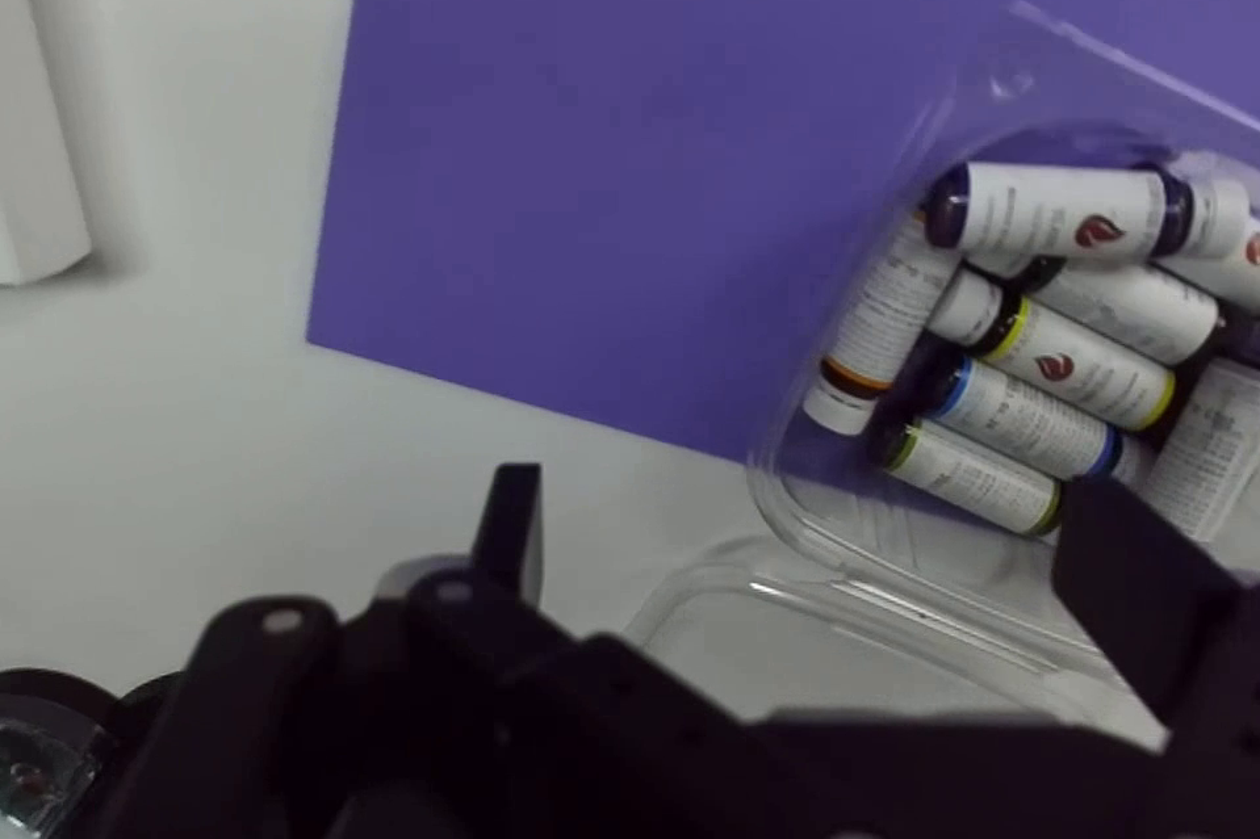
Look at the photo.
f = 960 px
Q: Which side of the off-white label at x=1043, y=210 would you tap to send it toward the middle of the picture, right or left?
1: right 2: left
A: 1
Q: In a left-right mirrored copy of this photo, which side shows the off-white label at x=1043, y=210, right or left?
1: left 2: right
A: 1
